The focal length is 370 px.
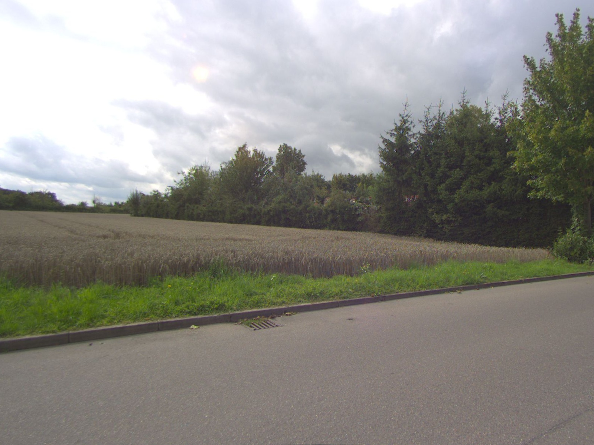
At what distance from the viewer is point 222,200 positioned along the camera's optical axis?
156 feet

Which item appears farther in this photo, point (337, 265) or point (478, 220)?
point (478, 220)

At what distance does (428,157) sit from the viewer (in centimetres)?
2296

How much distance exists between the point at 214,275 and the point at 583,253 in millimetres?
13816

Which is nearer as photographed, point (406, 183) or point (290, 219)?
point (406, 183)

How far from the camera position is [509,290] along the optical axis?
773 cm

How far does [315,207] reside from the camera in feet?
107

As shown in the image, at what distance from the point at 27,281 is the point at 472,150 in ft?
70.8

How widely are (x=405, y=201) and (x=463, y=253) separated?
1405 cm

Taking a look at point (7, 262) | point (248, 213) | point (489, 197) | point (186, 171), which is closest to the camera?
point (7, 262)

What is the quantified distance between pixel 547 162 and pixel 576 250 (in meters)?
3.46

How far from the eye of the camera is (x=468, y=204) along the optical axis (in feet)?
67.1

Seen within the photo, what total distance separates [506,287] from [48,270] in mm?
9110

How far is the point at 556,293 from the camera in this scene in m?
7.54

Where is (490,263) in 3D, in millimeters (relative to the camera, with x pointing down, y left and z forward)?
(1146, -5632, 10276)

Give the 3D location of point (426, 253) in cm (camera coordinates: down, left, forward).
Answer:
(91, -397, 1096)

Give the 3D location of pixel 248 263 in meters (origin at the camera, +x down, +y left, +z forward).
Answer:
(0.83, 1.01, 7.83)

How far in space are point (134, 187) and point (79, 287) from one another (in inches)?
3127

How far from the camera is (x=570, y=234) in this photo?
1365cm

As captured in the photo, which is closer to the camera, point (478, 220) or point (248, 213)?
point (478, 220)

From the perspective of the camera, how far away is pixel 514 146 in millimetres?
15908

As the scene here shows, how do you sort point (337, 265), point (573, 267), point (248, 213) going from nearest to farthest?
1. point (337, 265)
2. point (573, 267)
3. point (248, 213)

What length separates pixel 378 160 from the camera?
24.8m
